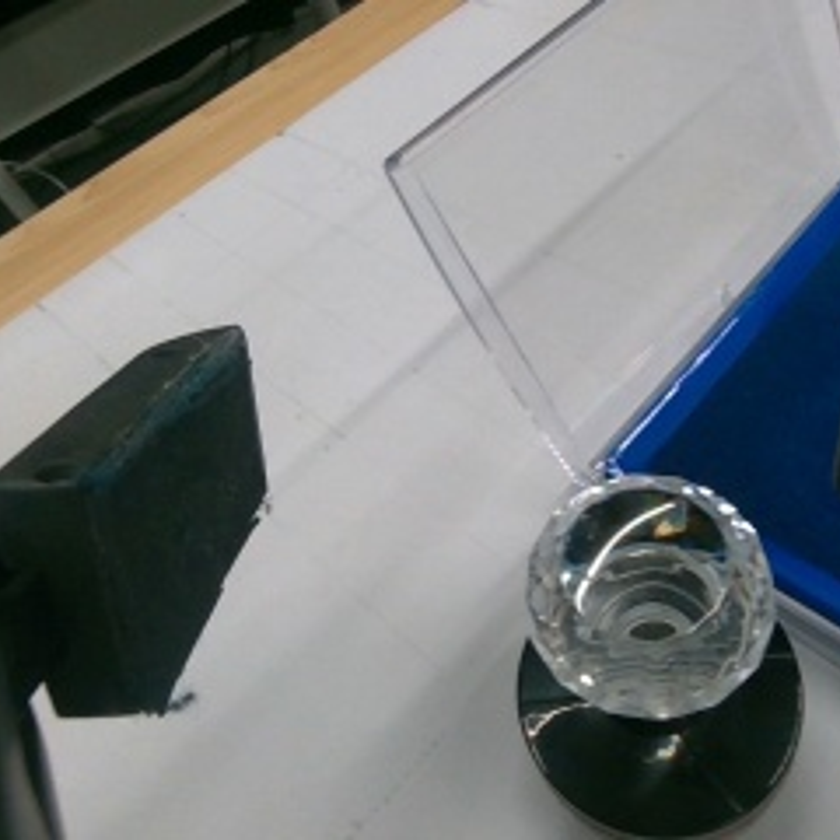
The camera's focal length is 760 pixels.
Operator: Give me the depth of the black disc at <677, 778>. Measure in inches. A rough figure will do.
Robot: 5 inches.
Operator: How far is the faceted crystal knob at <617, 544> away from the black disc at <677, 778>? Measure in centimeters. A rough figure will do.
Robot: 5 centimeters.
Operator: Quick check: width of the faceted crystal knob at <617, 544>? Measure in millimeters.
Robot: 33 millimeters.
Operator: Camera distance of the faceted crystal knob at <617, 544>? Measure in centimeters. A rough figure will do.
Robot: 11 centimeters.
